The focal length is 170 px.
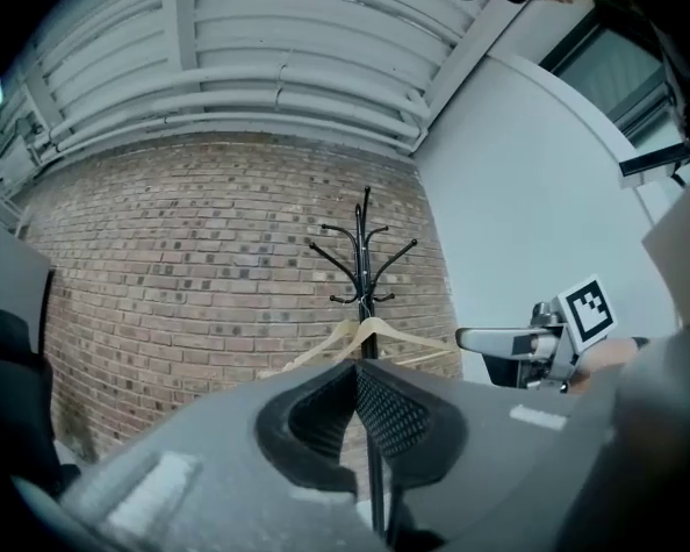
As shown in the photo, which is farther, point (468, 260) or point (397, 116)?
point (397, 116)

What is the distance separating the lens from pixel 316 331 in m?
0.69

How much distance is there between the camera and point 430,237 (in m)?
1.04

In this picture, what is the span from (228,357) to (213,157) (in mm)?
1094

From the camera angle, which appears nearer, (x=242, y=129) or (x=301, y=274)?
(x=301, y=274)

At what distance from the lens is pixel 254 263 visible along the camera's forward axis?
700 mm

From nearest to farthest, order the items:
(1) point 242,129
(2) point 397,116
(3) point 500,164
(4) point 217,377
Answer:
1. (4) point 217,377
2. (3) point 500,164
3. (1) point 242,129
4. (2) point 397,116

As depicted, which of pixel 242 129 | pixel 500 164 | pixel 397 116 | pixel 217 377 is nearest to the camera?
pixel 217 377

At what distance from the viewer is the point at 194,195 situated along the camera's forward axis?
0.70 metres

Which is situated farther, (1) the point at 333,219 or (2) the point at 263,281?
(1) the point at 333,219

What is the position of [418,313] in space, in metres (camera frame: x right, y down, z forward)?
(0.379, 0.192, 0.850)

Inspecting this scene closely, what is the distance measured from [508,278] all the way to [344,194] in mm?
966

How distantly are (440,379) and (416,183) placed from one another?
1.45 metres

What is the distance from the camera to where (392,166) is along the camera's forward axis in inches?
46.24

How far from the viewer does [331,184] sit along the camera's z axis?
0.95 m

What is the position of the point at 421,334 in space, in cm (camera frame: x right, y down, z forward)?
(38.3, 29.5, 81.8)

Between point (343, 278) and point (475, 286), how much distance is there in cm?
72.6

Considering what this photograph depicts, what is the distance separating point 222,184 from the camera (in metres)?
0.76

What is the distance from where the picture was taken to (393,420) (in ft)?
0.21

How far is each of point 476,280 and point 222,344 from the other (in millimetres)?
1239

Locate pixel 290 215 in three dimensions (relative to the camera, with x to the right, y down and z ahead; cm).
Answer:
(-26.4, -29.5, 81.4)

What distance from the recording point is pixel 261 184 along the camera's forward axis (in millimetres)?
822

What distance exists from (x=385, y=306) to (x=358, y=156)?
1.04m
